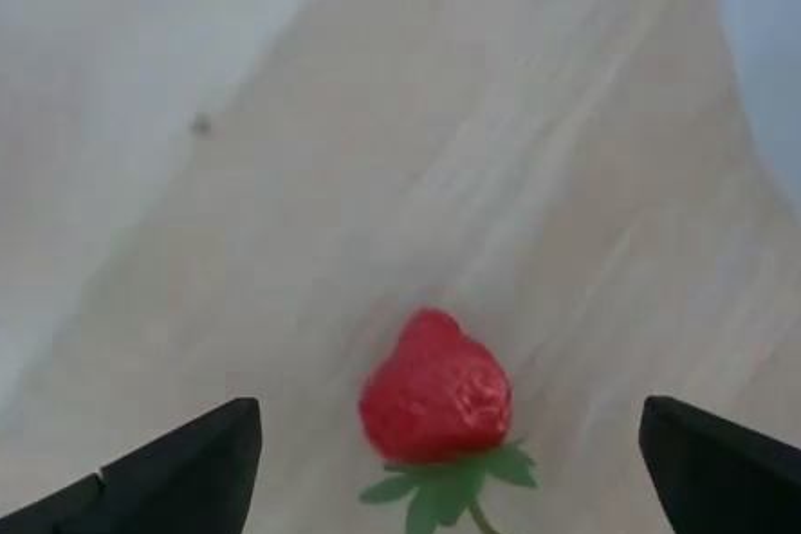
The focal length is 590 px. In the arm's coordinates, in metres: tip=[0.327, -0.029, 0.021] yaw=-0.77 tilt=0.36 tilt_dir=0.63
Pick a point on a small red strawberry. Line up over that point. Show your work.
Small red strawberry: pixel (437, 392)
Spot straight below the gripper: (453, 422)
Gap right in the image ≈ -0.003 m
Gap up in the image ≈ 0.006 m
Image right, in the arm's axes = (cos(yaw), sin(yaw)) = (cos(-0.77), sin(-0.77)) = (0.718, -0.696)
Image up, in the arm's axes = (-sin(yaw), cos(yaw)) = (0.696, 0.718)
Move = gap right × image right + gap up × image up = -0.003 × (0.718, -0.696) + 0.006 × (0.696, 0.718) = (0.002, 0.006) m
Target = tip + move = (0.327, -0.029) + (0.002, 0.006) = (0.329, -0.023) m
Length of the move = √(0.002² + 0.006²) = 0.006 m
Lined up to begin with (within 0.02 m)? 0.006 < 0.02, so yes
